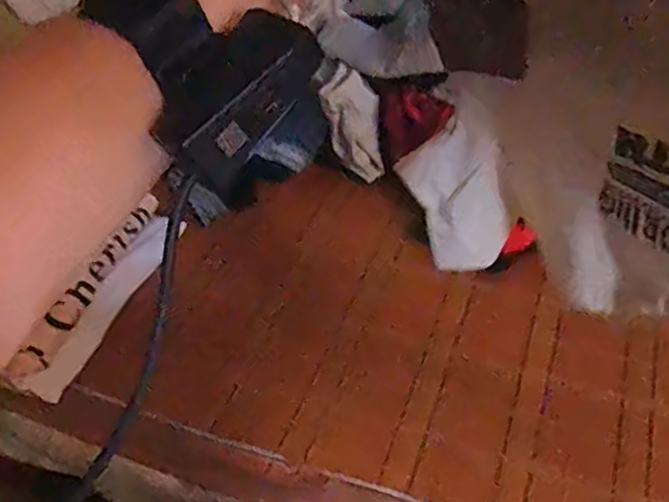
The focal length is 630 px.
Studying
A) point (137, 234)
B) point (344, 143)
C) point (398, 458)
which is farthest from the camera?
point (344, 143)

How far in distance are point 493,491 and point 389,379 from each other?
0.150 metres

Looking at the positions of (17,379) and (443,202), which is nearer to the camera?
(443,202)

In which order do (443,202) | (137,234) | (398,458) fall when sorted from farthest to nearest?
(137,234) > (398,458) > (443,202)

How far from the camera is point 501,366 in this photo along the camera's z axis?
26.42 inches

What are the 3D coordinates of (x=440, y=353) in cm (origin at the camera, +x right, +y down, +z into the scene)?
(11.6, 11.3, 68.6)

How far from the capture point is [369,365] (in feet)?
2.204

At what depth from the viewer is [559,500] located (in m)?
0.567

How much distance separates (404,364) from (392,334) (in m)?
0.044

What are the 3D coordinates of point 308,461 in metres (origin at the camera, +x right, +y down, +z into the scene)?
(-0.024, 0.200, 0.596)

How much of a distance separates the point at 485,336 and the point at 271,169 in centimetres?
36.0

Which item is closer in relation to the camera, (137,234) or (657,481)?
(657,481)

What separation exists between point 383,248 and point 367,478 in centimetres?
30.6

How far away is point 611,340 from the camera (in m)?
0.683

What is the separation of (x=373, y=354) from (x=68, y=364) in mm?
326

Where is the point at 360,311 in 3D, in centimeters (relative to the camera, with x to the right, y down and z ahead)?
(3.0, 7.0, 72.6)

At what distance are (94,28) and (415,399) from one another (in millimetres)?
513

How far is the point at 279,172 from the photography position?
86.0cm

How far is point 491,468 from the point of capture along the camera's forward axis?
0.591m

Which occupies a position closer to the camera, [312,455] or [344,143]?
[312,455]

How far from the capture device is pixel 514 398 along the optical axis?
0.645 metres

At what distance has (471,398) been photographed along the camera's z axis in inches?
25.42

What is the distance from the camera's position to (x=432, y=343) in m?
0.695
